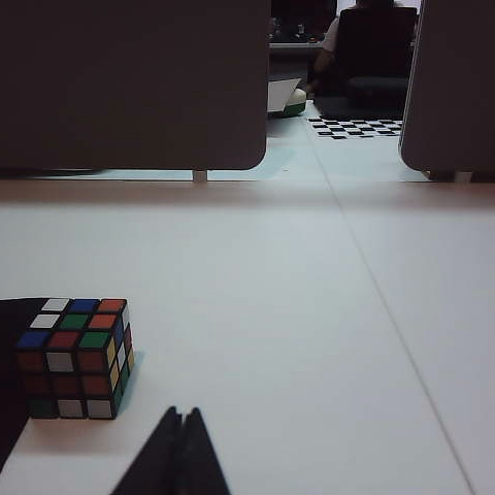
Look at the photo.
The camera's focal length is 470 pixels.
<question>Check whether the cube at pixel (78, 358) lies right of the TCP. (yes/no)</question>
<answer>no</answer>
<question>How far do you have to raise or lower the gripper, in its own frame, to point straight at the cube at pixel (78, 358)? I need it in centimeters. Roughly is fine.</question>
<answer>13cm down</answer>
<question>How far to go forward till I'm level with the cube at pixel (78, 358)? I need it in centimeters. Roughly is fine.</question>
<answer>14cm</answer>
